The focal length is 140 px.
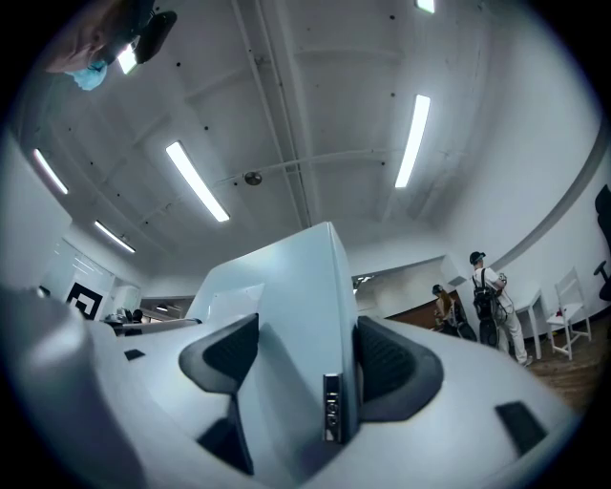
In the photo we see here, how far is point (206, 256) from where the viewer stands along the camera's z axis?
3.333m

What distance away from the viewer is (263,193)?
2.642 meters

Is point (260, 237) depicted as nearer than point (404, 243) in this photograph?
No

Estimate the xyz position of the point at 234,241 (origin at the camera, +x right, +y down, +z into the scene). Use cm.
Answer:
(-189.0, -10.2, 343.8)

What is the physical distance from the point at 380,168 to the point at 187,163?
2940mm

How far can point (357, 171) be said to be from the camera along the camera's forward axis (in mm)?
2352

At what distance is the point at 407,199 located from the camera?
282.7cm

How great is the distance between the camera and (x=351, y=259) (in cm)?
277.3

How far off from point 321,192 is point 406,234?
2.124 m

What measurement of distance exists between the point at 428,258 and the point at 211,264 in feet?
16.340

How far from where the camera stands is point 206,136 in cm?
157.5

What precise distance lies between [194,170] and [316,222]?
7.857ft

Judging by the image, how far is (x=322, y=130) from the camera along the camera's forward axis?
1.763 metres

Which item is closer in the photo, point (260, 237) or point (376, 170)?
point (376, 170)

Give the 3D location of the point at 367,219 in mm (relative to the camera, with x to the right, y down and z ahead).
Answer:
(1406, -620, 3253)

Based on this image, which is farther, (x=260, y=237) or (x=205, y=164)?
(x=260, y=237)

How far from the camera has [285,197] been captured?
9.093 feet

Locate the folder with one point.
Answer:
[287, 287]
